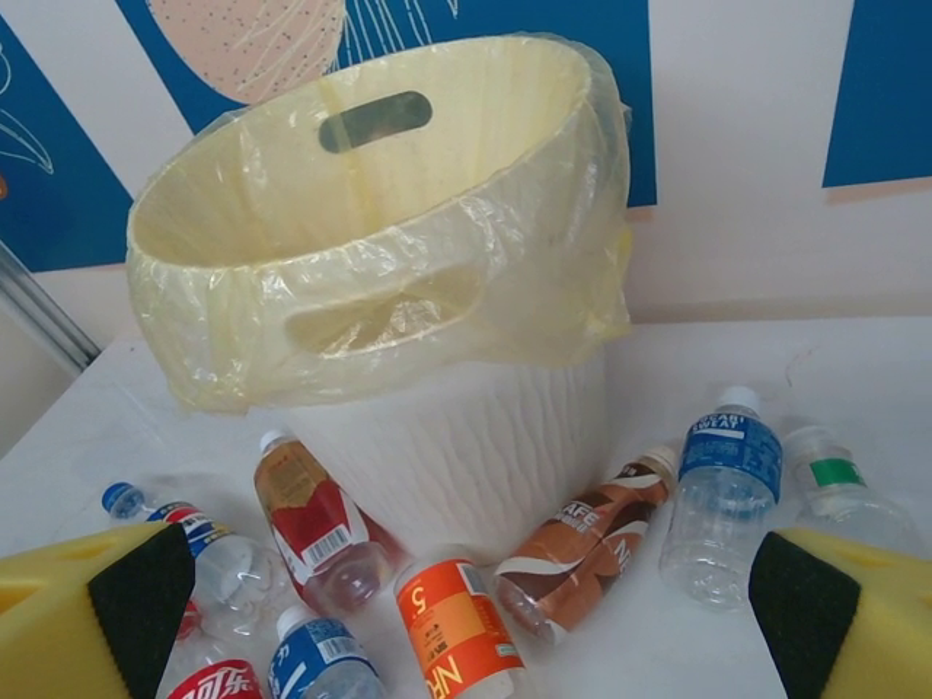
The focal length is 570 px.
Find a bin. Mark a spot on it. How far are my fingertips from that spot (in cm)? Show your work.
Where the fingertips would meet: at (471, 554), depth ≈ 9.4 cm
Bin: at (437, 306), depth ≈ 24.0 cm
Forward = object depth - fingertip depth = 24.0 - 9.4 = 14.6 cm
Right of the fingertips ≈ -1.2 cm
Down from the fingertips ≈ -5.2 cm
Total distance = √(forward² + right² + down²) = √(14.6² + (-1.2)² + (-5.2)²) = 15.5 cm
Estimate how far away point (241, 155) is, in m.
0.395
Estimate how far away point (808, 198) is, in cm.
45.6
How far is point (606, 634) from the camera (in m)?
0.372
